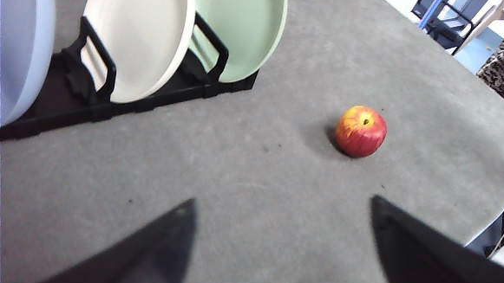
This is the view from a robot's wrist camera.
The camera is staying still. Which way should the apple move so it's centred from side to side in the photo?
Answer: left
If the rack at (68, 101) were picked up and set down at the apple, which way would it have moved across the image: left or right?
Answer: right
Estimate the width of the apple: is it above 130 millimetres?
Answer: nope
